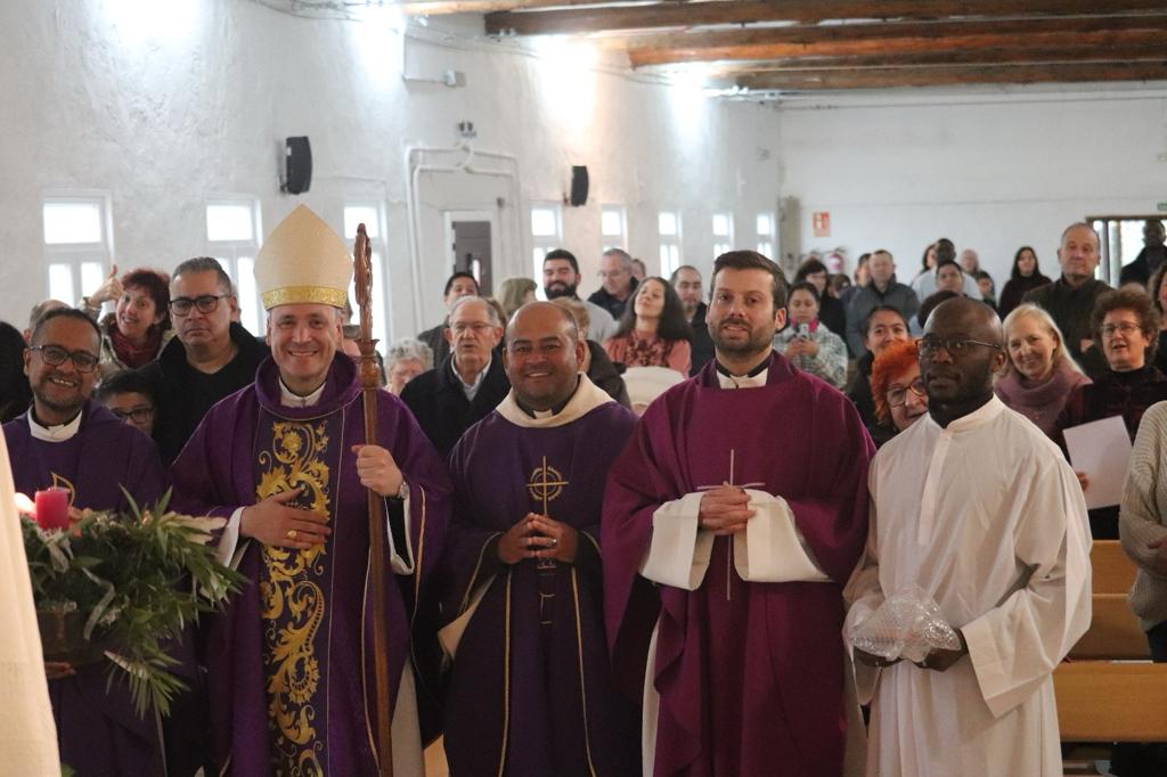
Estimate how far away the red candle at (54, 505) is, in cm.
308.8
